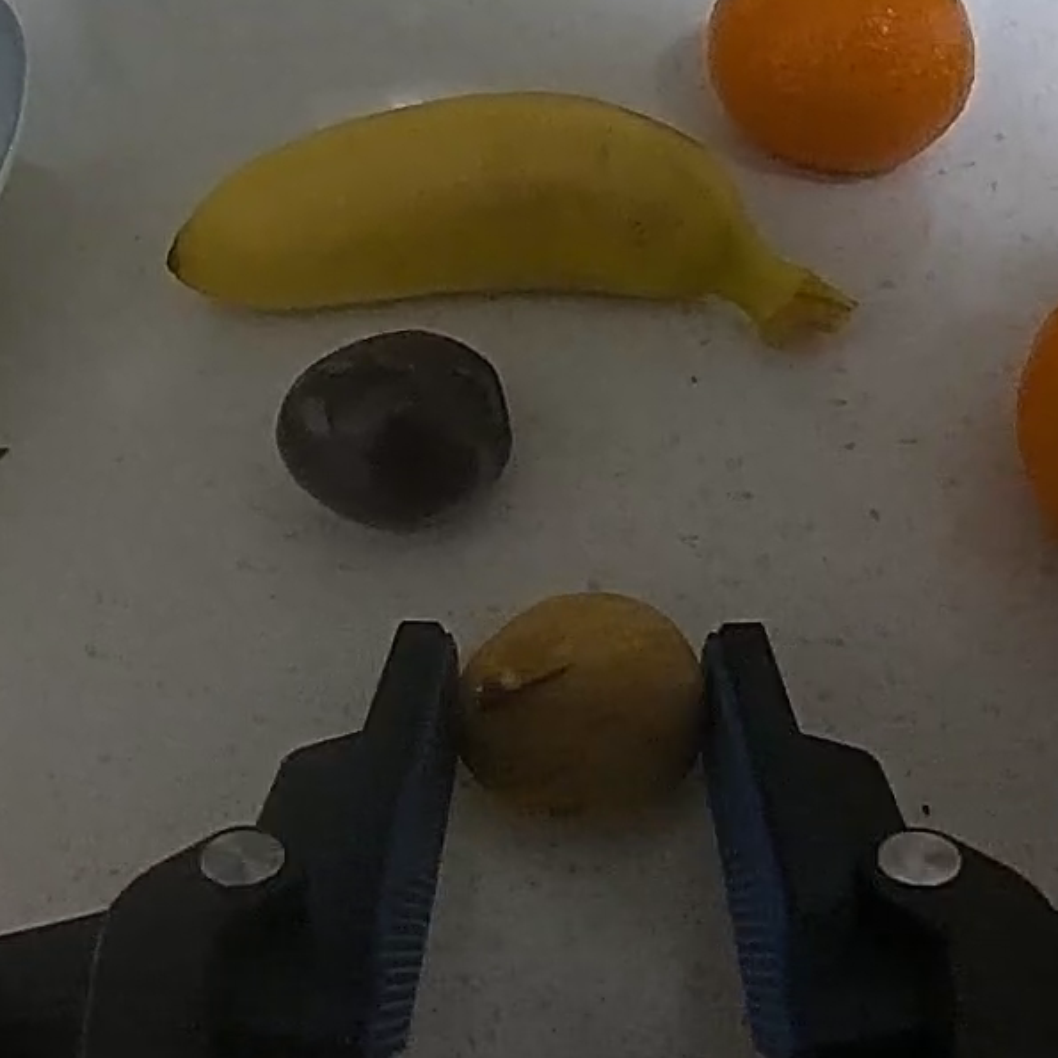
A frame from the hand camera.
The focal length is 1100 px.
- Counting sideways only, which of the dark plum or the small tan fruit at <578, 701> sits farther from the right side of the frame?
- the dark plum
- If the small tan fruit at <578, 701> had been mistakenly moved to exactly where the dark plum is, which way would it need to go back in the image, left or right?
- right
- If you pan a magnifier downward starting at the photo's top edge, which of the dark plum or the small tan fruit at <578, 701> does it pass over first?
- the dark plum
